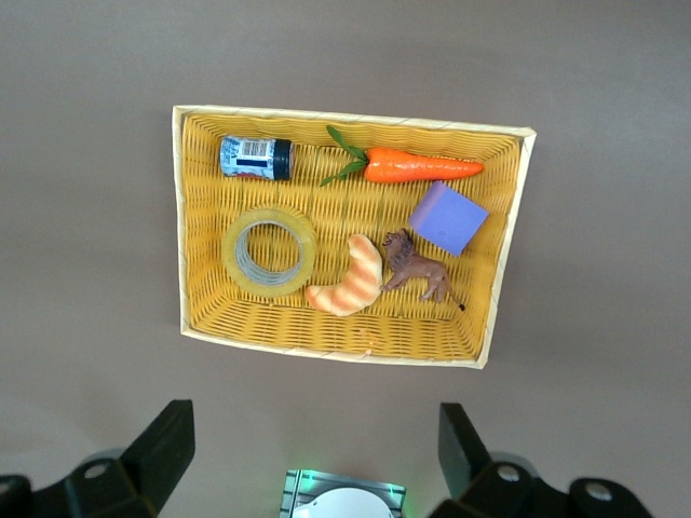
What is the distance that the fingertips are from the yellow basket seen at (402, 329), in cm? Answer in JSON. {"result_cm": 40.6}
Report fingertip-to-tape range. Give it in cm. Answer in JSON. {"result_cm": 37.1}
